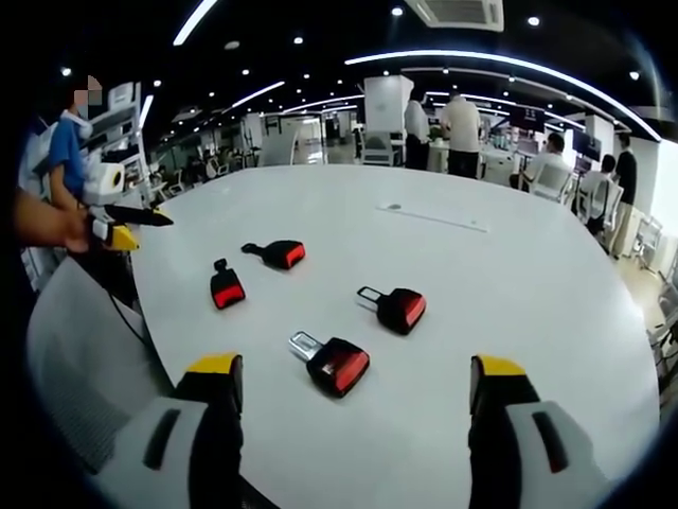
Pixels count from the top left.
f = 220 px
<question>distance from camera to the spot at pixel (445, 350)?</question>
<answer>roughly 22.0 centimetres</answer>
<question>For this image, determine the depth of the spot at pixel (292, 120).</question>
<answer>roughly 515.3 centimetres</answer>
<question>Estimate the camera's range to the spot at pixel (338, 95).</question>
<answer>roughly 492.2 centimetres</answer>
